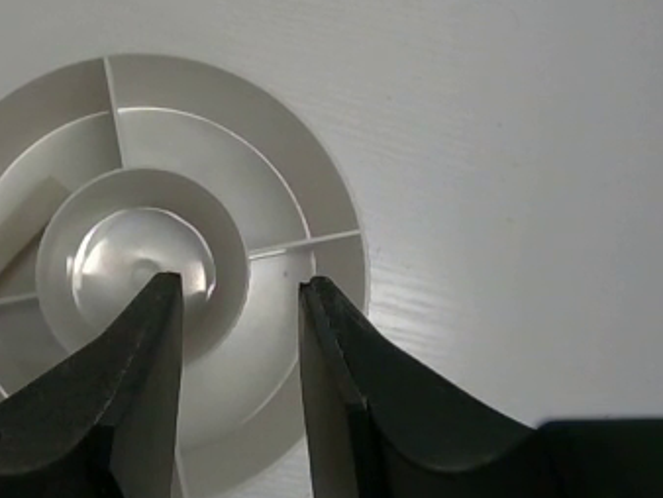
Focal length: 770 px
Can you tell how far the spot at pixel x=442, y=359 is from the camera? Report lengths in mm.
363 millimeters
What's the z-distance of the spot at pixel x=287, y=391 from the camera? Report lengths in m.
0.256 meters
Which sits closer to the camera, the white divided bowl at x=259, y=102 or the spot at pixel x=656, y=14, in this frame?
the white divided bowl at x=259, y=102
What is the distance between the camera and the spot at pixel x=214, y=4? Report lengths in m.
0.348 meters
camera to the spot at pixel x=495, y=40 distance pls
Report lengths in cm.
38.1 centimeters
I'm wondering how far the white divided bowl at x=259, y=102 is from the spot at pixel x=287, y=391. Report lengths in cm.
9.7 centimeters
